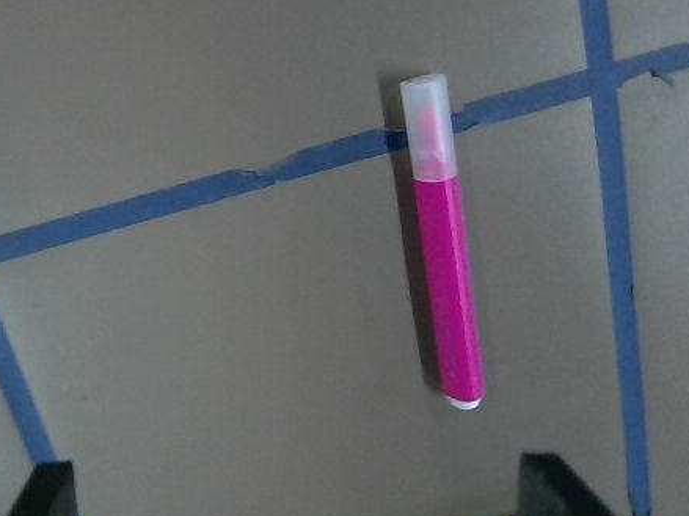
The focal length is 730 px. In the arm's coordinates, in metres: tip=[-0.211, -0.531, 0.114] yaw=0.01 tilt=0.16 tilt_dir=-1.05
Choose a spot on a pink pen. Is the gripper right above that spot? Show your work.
Pink pen: pixel (426, 94)
Where the gripper would land: (244, 286)
Error right in the picture: about 0.063 m
Error up in the picture: about 0.071 m
Picture right, in the arm's axes = (cos(yaw), sin(yaw)) = (cos(0.01), sin(0.01)) = (1.000, 0.010)
Picture up, in the arm's axes = (-sin(yaw), cos(yaw)) = (-0.010, 1.000)
Move = error right * picture right + error up * picture up = 0.063 * (1.000, 0.010) + 0.071 * (-0.010, 1.000) = (0.062, 0.072) m
Goal = tip + move = (-0.211, -0.531) + (0.062, 0.072) = (-0.149, -0.459) m
Length of the move = sqrt(0.062^2 + 0.072^2) = 0.095 m
Lined up (within 0.02 m)? 0.095 >= 0.02, so no
